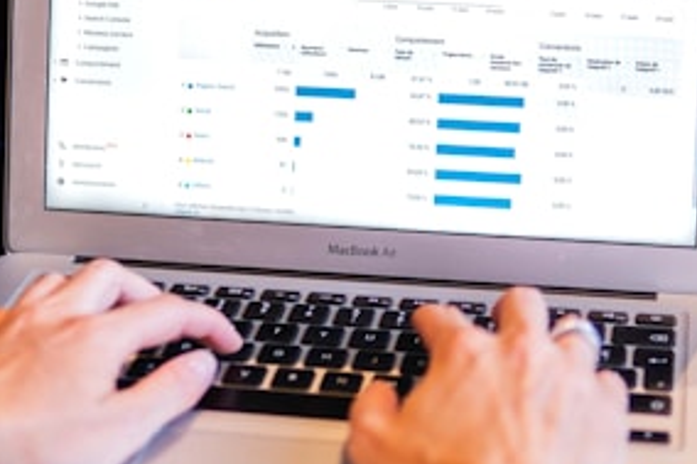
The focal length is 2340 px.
Question: How much distance separates the camera from the keyboard key seen at x=276, y=401? (Unit: metres)
Answer: 0.940 m

Question: How far away does the laptop screen bezel sit from the point where this was shot? (Unit: metres)
Answer: 1.025 m

